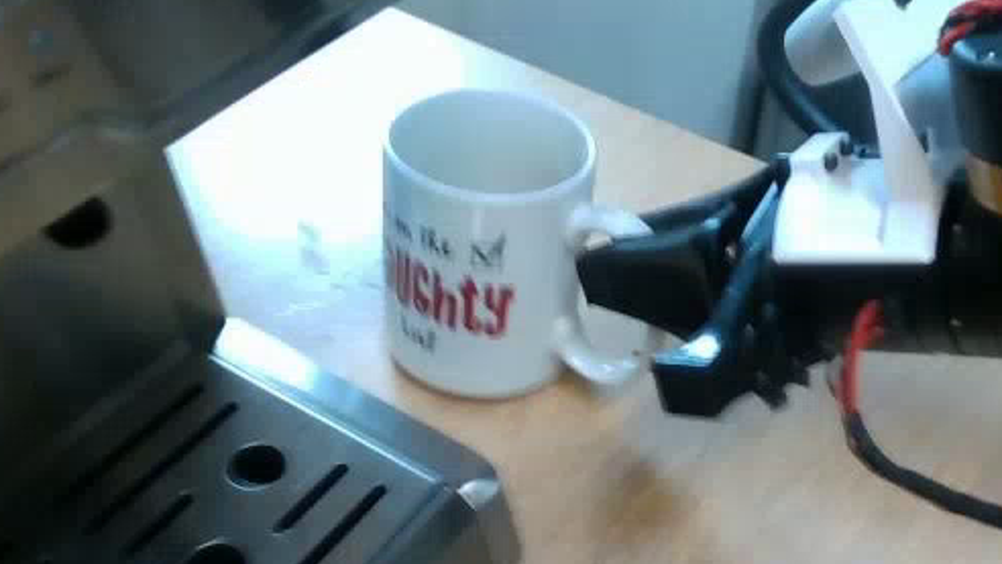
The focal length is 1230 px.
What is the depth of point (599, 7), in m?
1.419
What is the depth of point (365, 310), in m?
0.534
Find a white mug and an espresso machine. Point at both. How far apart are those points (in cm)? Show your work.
White mug: pixel (491, 216), depth ≈ 44.1 cm
Espresso machine: pixel (188, 554), depth ≈ 37.4 cm
Difference in the image plane ≈ 14.2 cm
Depth difference = 44.1 - 37.4 = 6.7 cm
Straight-line distance = √(difference in the image plane² + depth difference²) = √(14.2² + 6.7²) = 15.7 cm
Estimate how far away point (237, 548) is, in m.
0.377
